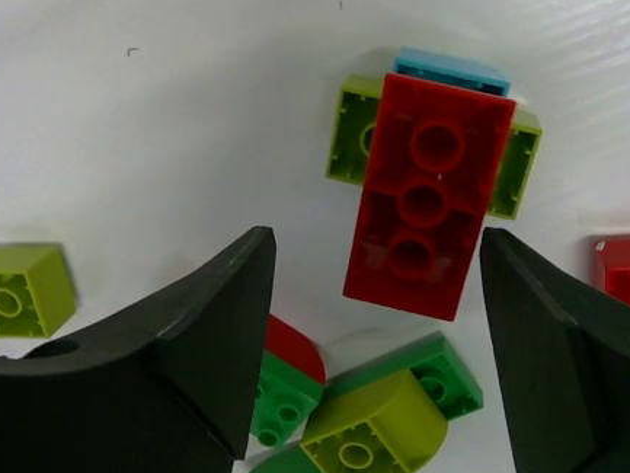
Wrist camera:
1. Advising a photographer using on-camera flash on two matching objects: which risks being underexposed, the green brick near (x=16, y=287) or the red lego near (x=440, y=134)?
the green brick
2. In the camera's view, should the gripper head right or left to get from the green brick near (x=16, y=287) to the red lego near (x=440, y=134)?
right
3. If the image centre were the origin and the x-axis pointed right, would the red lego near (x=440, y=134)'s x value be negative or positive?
positive
